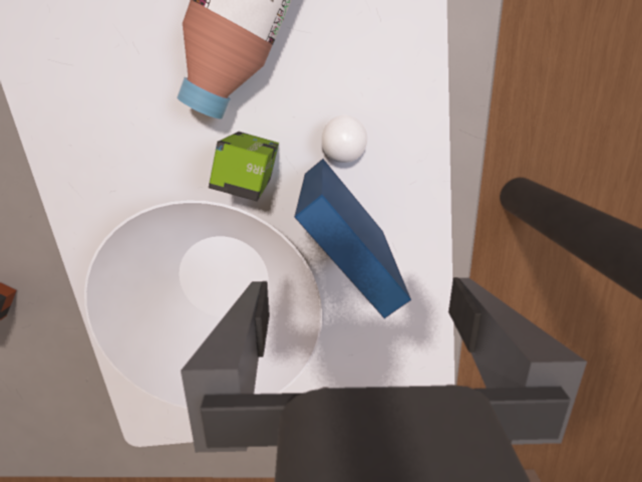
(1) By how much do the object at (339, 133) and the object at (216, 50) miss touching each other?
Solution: 5 centimetres
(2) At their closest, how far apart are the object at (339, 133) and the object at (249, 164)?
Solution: 3 centimetres
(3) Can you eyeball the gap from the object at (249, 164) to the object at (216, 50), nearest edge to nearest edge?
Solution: 1 centimetre
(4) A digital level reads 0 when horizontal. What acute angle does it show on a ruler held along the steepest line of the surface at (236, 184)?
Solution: 0 degrees
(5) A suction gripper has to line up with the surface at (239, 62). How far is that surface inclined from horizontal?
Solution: 47 degrees
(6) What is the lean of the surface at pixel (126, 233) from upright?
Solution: 32 degrees
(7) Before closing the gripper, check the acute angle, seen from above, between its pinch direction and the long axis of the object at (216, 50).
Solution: 63 degrees
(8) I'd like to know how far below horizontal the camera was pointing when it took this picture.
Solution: 70 degrees
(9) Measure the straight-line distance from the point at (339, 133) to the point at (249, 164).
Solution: 6 centimetres
